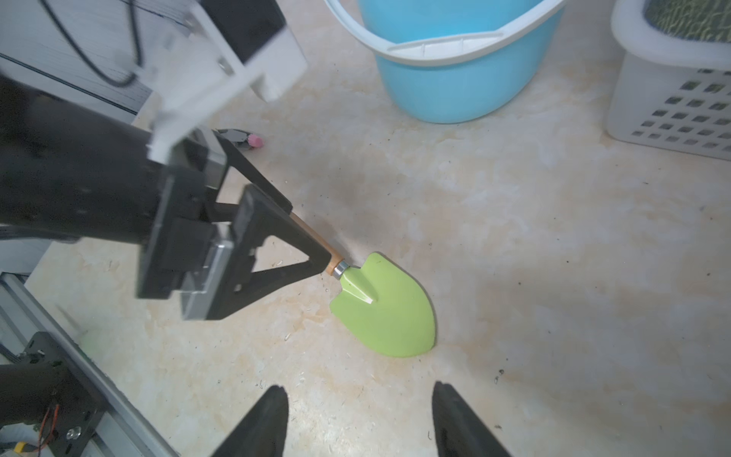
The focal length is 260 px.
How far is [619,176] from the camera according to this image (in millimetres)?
214

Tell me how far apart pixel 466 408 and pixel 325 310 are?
7.64 inches

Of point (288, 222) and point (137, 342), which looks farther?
point (137, 342)

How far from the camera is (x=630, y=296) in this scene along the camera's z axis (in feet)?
0.620

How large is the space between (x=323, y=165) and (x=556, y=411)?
304 mm

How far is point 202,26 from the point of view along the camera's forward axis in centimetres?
11.1

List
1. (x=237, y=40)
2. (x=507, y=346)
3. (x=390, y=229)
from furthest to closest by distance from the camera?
(x=390, y=229), (x=507, y=346), (x=237, y=40)

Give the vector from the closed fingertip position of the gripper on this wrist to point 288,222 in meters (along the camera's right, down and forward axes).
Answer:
(-0.039, -0.061, 0.039)

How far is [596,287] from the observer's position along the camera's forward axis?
19.6 cm

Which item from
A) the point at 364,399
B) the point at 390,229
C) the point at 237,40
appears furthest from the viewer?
the point at 390,229

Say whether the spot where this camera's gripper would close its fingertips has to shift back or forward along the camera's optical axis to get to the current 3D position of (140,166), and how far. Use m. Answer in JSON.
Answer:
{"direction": "forward", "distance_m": 0.020}

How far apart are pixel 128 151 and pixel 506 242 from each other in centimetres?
26.0

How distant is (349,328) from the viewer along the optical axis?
24.5cm

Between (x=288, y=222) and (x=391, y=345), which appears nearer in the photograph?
(x=288, y=222)

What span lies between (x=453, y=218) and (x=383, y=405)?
0.168 meters

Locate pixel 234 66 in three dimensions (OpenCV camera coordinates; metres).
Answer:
(-0.058, -0.076, 0.118)

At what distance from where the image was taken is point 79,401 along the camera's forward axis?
30.4cm

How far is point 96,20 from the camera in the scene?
0.470 metres

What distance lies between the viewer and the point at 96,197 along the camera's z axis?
10.9 centimetres

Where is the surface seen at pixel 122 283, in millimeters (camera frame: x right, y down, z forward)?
(-342, 53, 367)

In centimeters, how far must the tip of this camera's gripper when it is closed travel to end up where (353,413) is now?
15.4

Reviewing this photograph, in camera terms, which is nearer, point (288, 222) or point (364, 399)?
point (288, 222)

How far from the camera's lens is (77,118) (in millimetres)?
103

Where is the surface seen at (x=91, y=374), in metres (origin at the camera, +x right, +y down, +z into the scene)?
(-0.342, 0.155, 0.324)

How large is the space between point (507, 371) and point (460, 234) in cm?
11.0

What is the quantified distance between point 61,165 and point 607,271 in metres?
0.326

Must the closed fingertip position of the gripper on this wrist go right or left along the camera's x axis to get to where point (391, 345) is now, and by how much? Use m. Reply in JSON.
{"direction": "right", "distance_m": 0.028}
